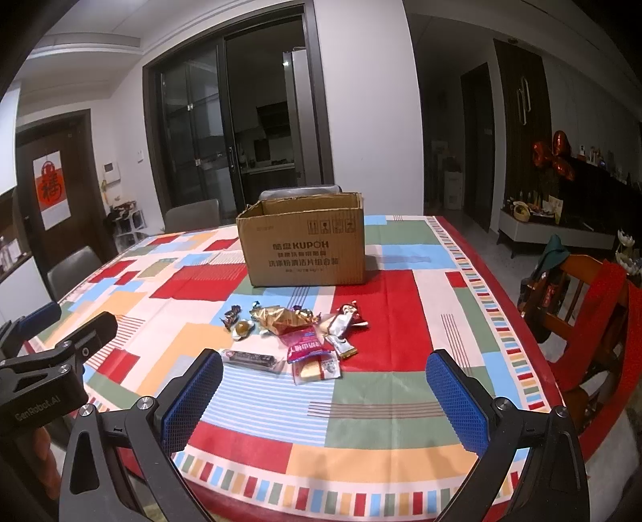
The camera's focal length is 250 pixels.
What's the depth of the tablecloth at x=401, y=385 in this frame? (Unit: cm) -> 27.2 centimeters.
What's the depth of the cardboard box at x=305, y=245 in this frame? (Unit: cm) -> 44.3 centimeters.
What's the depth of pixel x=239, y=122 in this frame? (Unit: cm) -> 323.7 centimeters.
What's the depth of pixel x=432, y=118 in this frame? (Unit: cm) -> 297.0 centimeters.
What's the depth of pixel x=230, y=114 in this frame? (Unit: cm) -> 147.0 centimeters.
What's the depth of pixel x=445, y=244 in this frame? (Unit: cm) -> 60.6 centimeters.
